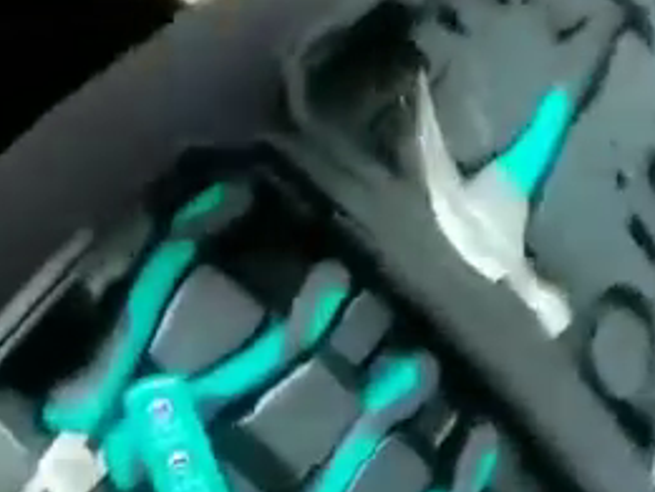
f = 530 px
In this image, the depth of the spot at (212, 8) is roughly 0.202 meters.
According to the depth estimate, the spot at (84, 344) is 0.136 meters from the camera.
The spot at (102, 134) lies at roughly 0.173 meters from the camera.
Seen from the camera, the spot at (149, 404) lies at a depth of 0.127 meters.
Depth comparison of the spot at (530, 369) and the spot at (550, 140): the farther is the spot at (550, 140).
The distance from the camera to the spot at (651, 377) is 0.204 meters.
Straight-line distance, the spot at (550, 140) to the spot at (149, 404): 0.192 meters.
